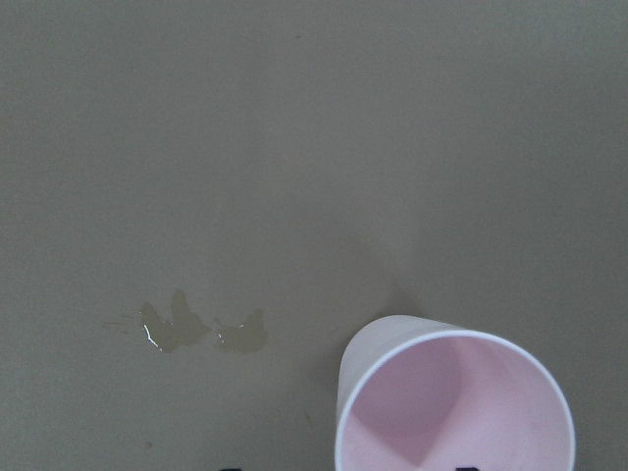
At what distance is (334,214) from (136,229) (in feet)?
0.309

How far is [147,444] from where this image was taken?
223mm

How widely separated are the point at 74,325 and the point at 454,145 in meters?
0.203

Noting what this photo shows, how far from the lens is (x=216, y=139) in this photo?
0.712 feet

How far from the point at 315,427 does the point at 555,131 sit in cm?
18.8

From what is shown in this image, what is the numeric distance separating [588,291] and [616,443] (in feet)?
0.266

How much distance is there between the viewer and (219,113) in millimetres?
216

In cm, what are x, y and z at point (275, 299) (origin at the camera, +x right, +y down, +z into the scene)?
(-1.9, 3.0, 22.2)

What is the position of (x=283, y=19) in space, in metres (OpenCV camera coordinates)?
(-0.015, -0.104, 0.216)

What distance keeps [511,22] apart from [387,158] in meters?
0.090

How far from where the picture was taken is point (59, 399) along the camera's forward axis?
21.9 cm

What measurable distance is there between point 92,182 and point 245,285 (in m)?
0.087

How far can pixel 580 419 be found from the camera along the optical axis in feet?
0.763

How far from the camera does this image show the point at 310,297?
22.2 cm

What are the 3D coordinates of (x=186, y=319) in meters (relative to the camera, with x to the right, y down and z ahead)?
(-0.061, 0.039, 0.220)

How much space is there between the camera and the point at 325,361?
0.224m

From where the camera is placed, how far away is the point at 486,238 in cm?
22.6

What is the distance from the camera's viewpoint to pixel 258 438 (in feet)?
0.736
